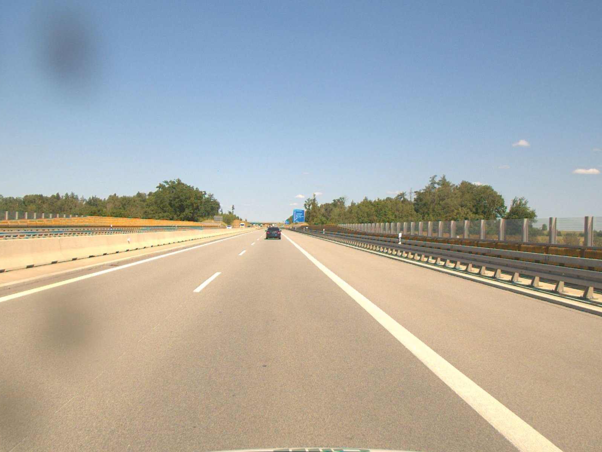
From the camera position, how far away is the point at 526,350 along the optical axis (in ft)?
25.6

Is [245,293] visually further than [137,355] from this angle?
Yes

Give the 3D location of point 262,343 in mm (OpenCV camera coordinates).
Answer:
(-501, 1462, 7933)

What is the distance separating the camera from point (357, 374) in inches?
249

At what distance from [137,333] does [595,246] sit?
1148 centimetres

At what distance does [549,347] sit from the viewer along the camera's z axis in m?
7.89

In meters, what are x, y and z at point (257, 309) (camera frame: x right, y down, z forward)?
(-0.80, 1.45, 11.16)

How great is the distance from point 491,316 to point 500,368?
4054mm

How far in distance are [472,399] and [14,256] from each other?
1510 centimetres

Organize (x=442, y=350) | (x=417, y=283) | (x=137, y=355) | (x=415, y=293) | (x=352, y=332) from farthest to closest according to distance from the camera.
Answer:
1. (x=417, y=283)
2. (x=415, y=293)
3. (x=352, y=332)
4. (x=442, y=350)
5. (x=137, y=355)

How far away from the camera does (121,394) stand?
5487 millimetres

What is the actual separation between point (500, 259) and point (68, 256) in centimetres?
1441

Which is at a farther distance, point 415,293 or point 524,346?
point 415,293

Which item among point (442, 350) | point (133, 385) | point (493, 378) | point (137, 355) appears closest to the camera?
point (133, 385)

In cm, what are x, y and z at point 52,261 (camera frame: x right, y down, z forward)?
(-810, 110, 1964)

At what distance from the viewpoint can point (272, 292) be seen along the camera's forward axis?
13960mm

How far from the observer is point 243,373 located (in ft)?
20.9

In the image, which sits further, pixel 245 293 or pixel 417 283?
pixel 417 283

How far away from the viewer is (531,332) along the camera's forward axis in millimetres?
9001

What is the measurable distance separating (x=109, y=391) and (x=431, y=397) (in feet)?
9.70

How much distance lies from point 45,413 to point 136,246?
27.7 metres

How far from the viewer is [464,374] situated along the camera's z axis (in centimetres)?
639

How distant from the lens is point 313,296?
13352mm
